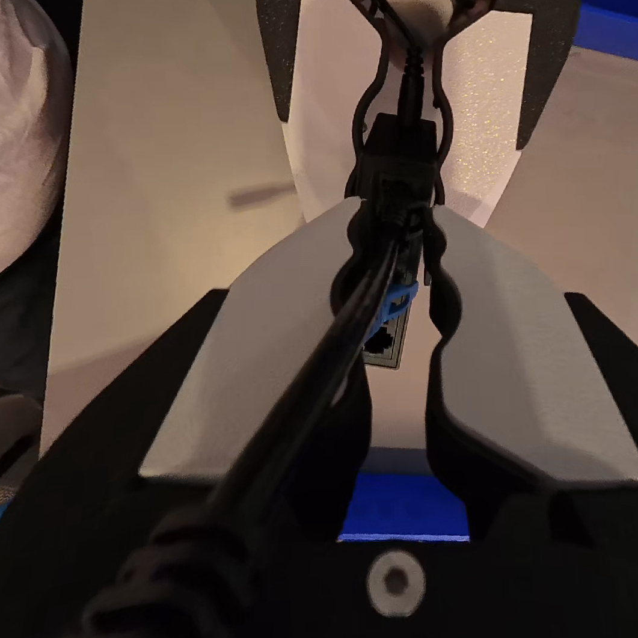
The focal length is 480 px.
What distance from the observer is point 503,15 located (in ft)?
0.41

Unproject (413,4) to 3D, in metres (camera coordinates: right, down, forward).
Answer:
(0.032, -0.106, 0.145)

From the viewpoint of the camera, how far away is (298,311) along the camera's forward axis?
0.09 metres

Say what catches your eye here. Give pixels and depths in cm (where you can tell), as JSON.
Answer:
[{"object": "black cord", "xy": [322, 376]}, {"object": "switch", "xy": [400, 157], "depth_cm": 13.6}]

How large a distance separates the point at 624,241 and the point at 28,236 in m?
0.56

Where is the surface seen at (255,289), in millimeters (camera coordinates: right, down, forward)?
(-11, -7, 97)

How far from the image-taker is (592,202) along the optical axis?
41.2cm

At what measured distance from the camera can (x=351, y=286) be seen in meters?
0.11

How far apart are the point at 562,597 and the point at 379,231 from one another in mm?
102

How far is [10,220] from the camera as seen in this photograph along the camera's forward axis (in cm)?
45.9

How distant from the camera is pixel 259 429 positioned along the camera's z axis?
7.3cm

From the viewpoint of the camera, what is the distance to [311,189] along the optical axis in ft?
0.51

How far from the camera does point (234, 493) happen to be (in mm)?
67
